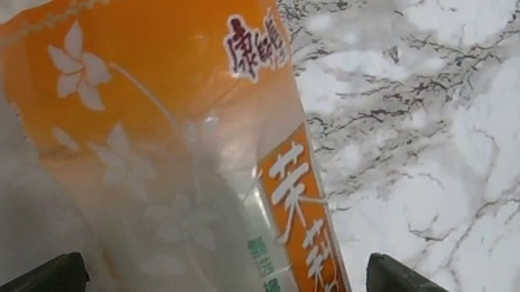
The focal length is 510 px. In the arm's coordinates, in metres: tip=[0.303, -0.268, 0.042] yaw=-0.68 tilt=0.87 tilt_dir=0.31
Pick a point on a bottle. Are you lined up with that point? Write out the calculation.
Bottle: at (141, 35)
Where the gripper would land if lowered vertically: (222, 268)
Gap right in the image ~ -0.035 m
Gap up in the image ~ 0.059 m
Image right, in the arm's axes = (cos(yaw), sin(yaw)) = (cos(-0.68), sin(-0.68)) = (0.778, -0.629)
Image up, in the arm's axes = (-sin(yaw), cos(yaw)) = (0.629, 0.778)
Move = gap right * image right + gap up * image up = -0.035 * (0.778, -0.629) + 0.059 * (0.629, 0.778) = (0.010, 0.068) m
Goal = tip + move = (0.303, -0.268) + (0.010, 0.068) = (0.313, -0.200) m
Length of the move = sqrt(0.010**2 + 0.068**2) = 0.069 m
Lined up (within 0.02 m)? 0.069 >= 0.02, so no
